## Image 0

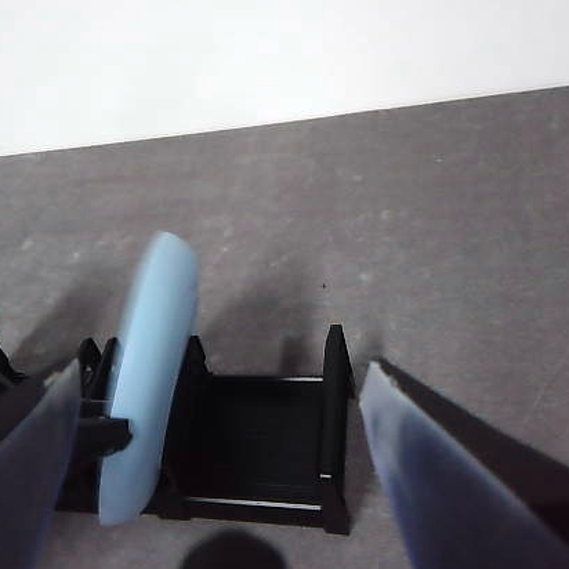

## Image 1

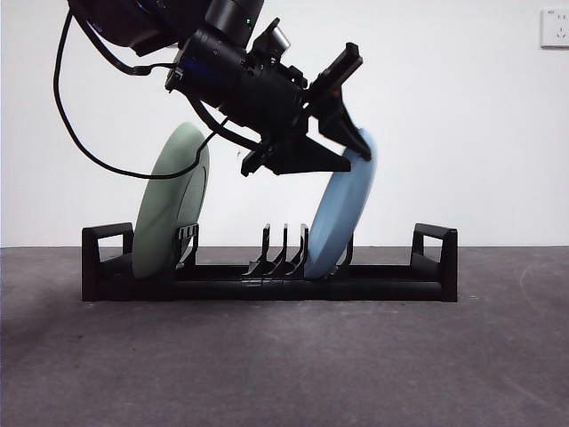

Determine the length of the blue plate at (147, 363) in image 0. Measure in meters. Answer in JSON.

{"answer_m": 0.179}

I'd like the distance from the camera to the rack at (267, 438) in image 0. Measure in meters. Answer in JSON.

{"answer_m": 0.482}

